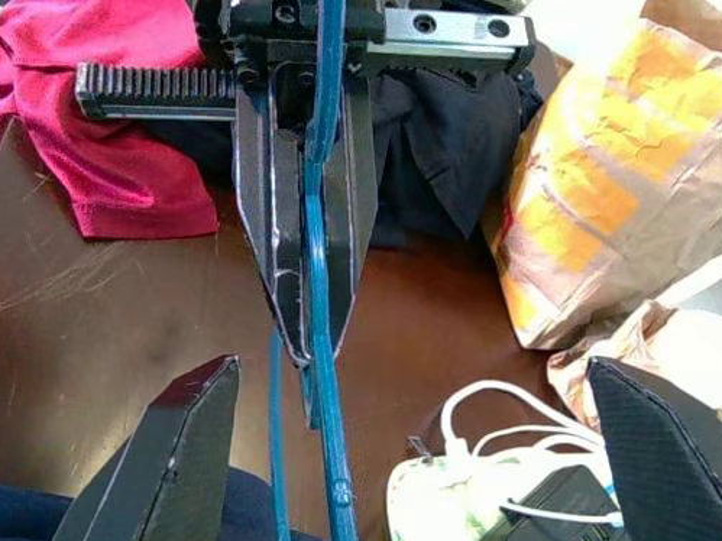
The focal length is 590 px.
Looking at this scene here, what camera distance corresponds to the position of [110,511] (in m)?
0.069

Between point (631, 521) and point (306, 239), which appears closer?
point (631, 521)

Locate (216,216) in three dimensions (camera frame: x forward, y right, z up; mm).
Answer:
(410, -100, 38)

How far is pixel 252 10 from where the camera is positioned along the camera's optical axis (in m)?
0.135

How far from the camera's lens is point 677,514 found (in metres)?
0.079

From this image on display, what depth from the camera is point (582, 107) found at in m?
0.425

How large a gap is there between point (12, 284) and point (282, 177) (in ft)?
0.861

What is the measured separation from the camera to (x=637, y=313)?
447 millimetres

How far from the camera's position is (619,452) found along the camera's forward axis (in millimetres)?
99

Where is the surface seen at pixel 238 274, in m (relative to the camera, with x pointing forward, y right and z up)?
(0.398, -0.083, -0.002)

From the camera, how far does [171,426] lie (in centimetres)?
8.2

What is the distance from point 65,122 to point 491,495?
1.177 feet

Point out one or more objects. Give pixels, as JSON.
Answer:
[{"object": "blue hanger", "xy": [326, 430]}]

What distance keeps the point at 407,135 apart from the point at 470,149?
5.3 centimetres

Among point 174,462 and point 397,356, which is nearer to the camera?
point 174,462

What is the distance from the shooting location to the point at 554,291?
47.3cm

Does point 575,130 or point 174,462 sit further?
point 575,130

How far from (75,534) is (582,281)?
1.455 feet
